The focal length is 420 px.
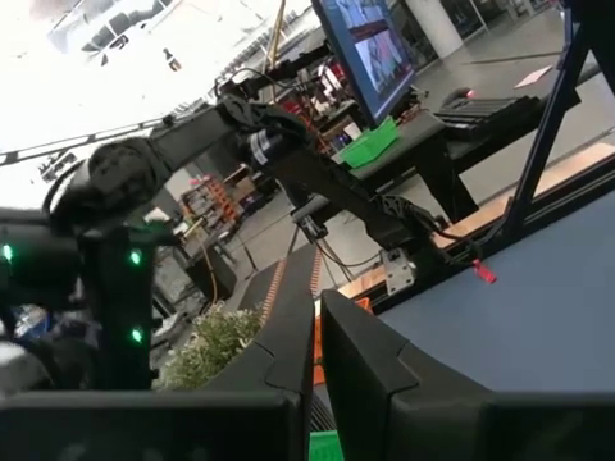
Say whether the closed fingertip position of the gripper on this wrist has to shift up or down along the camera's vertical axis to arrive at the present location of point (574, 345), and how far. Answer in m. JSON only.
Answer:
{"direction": "down", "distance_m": 0.101}

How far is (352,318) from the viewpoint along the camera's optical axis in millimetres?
86

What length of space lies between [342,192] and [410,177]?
50.7cm

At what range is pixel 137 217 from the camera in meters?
0.311

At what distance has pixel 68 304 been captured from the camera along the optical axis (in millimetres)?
270

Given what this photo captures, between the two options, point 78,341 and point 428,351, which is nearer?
point 78,341

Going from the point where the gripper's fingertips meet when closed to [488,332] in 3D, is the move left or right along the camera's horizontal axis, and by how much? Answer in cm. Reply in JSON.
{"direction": "right", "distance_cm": 22.8}

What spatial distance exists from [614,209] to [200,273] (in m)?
3.872

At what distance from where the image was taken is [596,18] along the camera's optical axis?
578 millimetres

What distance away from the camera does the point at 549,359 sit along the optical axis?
459 mm

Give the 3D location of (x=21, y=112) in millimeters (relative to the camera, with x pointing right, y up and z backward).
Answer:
(-2519, 1043, -3460)

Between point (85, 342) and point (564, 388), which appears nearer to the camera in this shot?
point (85, 342)

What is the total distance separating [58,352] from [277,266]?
12.052 feet

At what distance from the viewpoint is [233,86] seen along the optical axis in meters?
1.081

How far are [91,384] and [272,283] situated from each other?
11.187ft

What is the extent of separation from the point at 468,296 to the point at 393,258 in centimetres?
20.0

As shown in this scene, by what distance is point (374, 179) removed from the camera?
102.4 cm

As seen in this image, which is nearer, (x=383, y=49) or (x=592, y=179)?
(x=592, y=179)

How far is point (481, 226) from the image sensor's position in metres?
0.744

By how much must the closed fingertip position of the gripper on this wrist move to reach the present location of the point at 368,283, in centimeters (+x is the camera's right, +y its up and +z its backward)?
(11.8, -8.7, -73.5)

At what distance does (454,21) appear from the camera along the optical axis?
454.1 cm

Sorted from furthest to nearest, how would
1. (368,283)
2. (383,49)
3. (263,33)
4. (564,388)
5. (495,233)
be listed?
(263,33)
(383,49)
(368,283)
(495,233)
(564,388)

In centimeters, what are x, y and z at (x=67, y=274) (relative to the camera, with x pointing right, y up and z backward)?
(-16.2, -3.0, -26.8)

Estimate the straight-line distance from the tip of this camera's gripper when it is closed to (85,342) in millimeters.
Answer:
244

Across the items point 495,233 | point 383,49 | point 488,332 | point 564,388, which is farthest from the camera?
point 383,49

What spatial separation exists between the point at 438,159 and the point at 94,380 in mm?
919

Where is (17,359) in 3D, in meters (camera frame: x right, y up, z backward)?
(-0.200, -0.089, -0.269)
